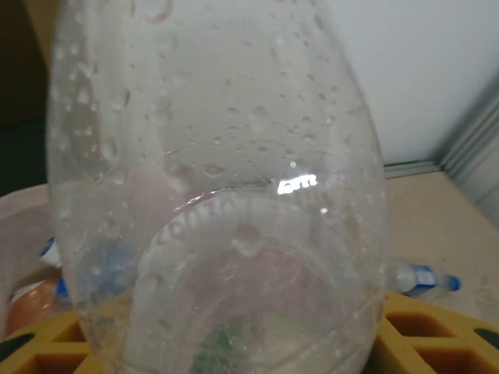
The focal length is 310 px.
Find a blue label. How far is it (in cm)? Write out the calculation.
Location: (425, 276)
Opposite edges: (418, 294), (426, 266)
Size in pixels = sqrt((426 - 418)^2 + (294 - 266)^2) = 29 px
Physical size: about 5.9 cm
Depth = focal length * physical size / size in pixels = 310 * 5.9 / 29 = 63.1 cm
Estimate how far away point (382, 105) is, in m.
0.758
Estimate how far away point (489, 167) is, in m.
0.844
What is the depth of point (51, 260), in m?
0.320
